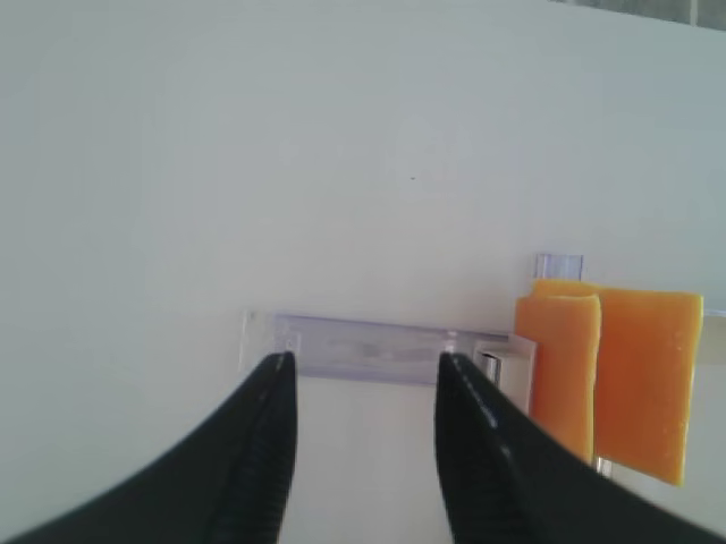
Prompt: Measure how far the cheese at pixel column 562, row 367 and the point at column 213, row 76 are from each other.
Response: approx. 24.4 centimetres

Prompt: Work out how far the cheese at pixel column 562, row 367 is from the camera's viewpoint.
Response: approx. 25.6 centimetres

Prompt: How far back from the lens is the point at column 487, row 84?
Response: approx. 33.4 centimetres

